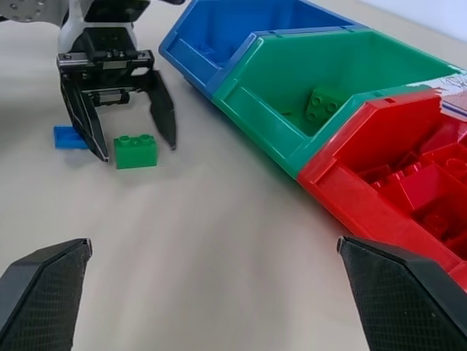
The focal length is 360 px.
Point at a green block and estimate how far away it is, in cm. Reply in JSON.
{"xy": [136, 152], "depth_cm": 27.9}
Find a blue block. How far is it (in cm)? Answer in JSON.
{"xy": [67, 140], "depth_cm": 28.8}
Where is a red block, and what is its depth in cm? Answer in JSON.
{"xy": [405, 175], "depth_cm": 22.0}
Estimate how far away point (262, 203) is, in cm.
26.9
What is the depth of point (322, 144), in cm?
24.5
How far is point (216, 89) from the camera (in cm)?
31.6
